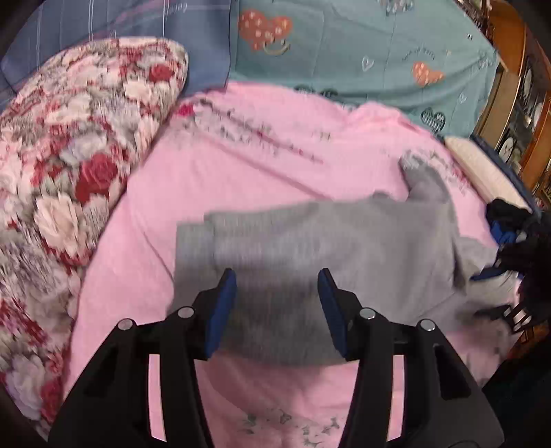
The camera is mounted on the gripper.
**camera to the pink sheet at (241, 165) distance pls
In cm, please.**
33.5 cm.

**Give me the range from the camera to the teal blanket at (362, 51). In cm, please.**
46.5 cm.

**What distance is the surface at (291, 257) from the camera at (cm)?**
18.1 cm.

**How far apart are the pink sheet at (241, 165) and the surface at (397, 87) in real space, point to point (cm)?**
63.7 cm.

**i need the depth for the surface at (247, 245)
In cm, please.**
18.4 cm.

